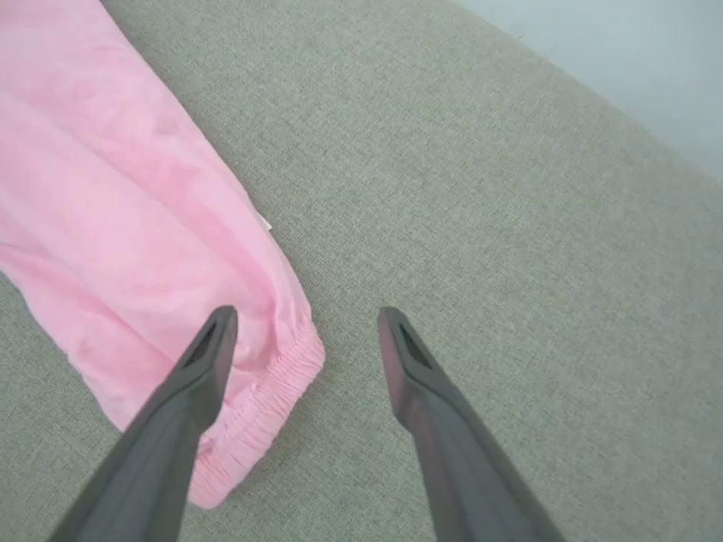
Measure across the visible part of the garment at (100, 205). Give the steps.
Actual span ≈ 12.8 cm
Edges: (12, 281), (194, 125)
Span in the image = √((194 - 12)² + (281 - 125)²) = 240 px
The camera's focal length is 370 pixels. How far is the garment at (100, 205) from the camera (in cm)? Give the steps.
Distance from the camera = focal length × actual span / span in the image = 370 × 12.8 / 240 = 19.7 cm
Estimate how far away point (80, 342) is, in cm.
18.0
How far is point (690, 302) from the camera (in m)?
0.222
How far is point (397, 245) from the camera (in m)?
0.212
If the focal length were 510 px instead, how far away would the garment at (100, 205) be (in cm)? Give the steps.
Distance from the camera = focal length × actual span / span in the image = 510 × 12.8 / 240 = 27.2 cm
